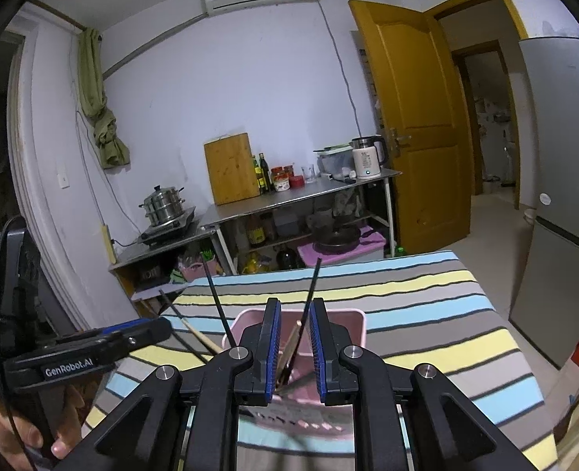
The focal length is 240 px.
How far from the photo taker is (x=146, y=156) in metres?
1.435

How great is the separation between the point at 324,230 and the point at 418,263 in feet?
3.480

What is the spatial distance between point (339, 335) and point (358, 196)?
1662 mm

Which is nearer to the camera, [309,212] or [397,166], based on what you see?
[397,166]

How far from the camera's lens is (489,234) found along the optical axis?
1.656 m

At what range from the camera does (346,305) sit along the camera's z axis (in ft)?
1.449

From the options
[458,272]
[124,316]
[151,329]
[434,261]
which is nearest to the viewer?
[151,329]

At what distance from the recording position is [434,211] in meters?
1.561

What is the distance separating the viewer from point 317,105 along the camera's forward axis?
152.2 cm

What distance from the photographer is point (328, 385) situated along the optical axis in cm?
6.4

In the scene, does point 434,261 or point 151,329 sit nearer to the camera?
point 151,329

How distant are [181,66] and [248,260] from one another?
1512 mm

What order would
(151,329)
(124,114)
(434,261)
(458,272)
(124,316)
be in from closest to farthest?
1. (151,329)
2. (458,272)
3. (434,261)
4. (124,316)
5. (124,114)

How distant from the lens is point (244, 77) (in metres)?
1.388

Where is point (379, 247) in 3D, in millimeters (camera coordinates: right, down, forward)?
(553, 71, 1417)

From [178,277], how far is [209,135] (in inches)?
37.35

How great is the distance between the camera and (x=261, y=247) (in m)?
1.605

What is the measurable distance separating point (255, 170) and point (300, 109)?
0.542 metres

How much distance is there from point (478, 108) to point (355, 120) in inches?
95.26

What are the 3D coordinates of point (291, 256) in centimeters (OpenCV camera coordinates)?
(1.6, 14.8, 170.4)

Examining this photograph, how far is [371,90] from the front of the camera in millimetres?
1528

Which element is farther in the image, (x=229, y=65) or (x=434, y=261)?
(x=229, y=65)

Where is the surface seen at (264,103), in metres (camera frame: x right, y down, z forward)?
(-0.176, -0.903, 1.471)
